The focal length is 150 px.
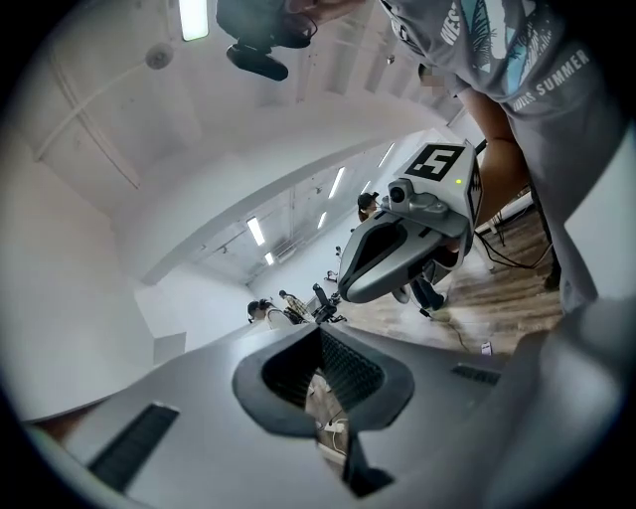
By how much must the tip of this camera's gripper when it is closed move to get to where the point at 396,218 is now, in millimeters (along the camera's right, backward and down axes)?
(84, -50, -91)

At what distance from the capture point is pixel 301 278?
6016 mm

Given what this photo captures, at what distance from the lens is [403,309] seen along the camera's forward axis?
2.021 meters

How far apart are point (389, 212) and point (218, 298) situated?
339.2 centimetres

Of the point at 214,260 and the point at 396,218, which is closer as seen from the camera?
the point at 396,218

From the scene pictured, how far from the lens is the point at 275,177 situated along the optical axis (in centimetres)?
131.0

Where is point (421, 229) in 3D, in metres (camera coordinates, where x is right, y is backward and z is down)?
(0.105, -0.131, -0.021)

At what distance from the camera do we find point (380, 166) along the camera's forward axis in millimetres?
5485

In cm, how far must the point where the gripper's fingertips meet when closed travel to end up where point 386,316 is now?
264.5

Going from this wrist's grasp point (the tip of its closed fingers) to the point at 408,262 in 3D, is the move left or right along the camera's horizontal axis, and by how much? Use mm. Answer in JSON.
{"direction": "right", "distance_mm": 73}

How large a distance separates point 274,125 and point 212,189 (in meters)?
1.165

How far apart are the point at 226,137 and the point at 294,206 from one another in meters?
2.890

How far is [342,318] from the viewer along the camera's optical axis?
11.183 ft

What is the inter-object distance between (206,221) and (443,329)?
2.403 m

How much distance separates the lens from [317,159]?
148.3cm

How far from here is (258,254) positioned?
4927mm

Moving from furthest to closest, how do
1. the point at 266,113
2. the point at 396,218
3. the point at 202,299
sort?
the point at 202,299 > the point at 266,113 > the point at 396,218

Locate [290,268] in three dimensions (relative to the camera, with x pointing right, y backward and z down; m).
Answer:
(-1.051, -6.088, 0.753)

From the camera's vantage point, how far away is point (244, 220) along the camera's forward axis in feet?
9.761

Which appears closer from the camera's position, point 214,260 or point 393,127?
point 393,127

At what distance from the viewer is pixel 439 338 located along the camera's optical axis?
1.081 m

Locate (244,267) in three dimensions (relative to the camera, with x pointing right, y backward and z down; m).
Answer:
(-2.443, -4.854, 0.595)

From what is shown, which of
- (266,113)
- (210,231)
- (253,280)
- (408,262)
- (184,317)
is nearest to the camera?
(408,262)

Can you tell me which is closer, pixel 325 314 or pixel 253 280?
pixel 325 314

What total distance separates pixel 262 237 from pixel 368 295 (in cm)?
361.8

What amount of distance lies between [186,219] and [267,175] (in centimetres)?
82.6

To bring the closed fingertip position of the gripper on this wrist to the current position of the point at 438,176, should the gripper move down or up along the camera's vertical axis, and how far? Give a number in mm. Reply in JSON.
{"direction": "up", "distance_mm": 130}
